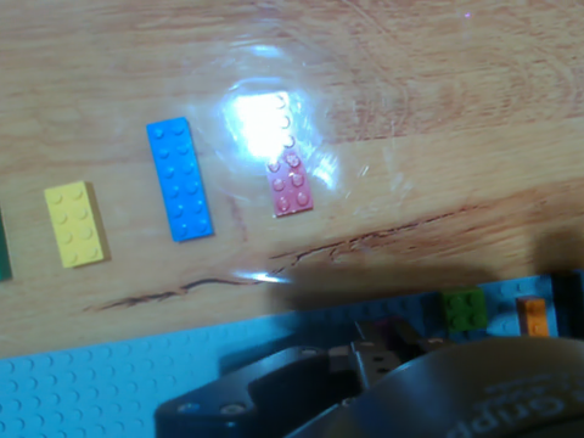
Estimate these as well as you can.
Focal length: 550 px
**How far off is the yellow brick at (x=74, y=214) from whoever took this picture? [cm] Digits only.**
21.9

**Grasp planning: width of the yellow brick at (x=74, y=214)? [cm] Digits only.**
1.7

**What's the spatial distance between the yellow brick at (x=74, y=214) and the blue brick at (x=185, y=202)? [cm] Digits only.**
4.4

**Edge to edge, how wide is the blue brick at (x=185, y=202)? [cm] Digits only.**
1.5

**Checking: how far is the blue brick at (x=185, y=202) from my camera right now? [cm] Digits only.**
22.1

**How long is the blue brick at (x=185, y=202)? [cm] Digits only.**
4.8

